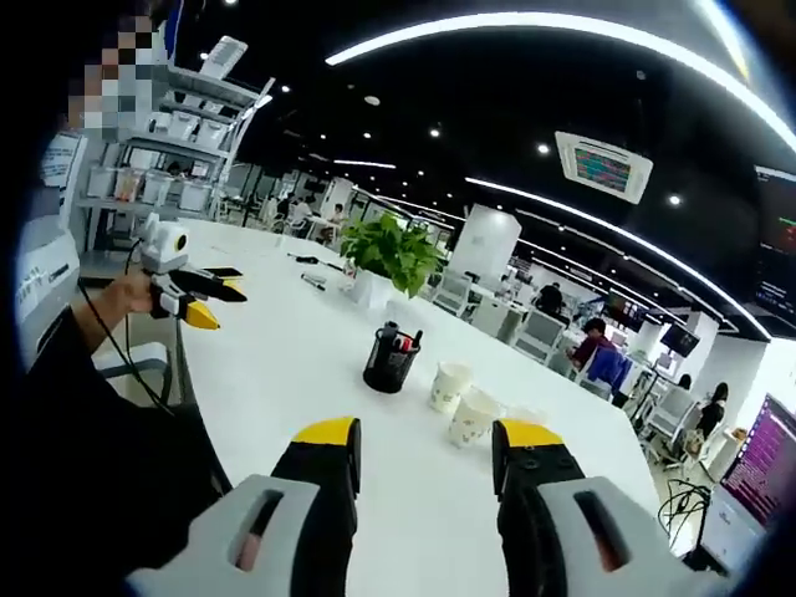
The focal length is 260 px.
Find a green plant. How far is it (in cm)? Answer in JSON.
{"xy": [402, 255], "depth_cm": 82.4}
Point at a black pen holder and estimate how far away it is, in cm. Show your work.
Location: (388, 366)
Edges: (370, 355), (409, 367)
Size in pixels = √((409 - 370)² + (367 - 355)²) = 41 px
Real size ≈ 7.5 cm
Depth = focal length × real size / size in pixels = 260 × 7.5 / 41 = 47.6 cm
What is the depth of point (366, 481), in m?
0.261
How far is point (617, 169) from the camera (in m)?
1.697
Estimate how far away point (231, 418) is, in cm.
24.8
